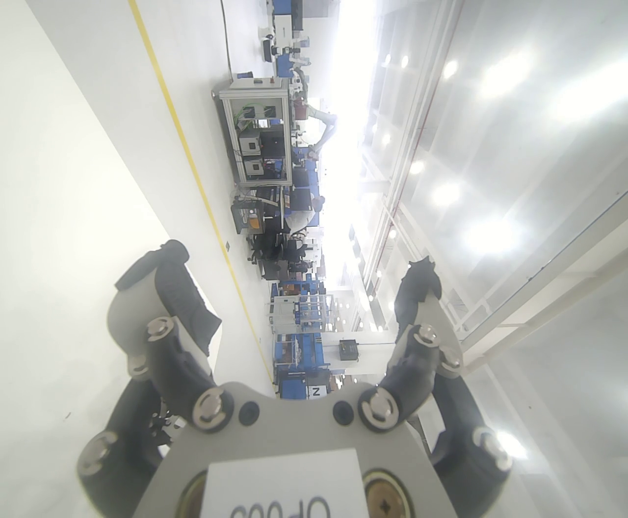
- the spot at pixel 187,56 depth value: 2.10 m
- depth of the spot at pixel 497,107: 3.75 m
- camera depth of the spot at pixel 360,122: 5.95 m
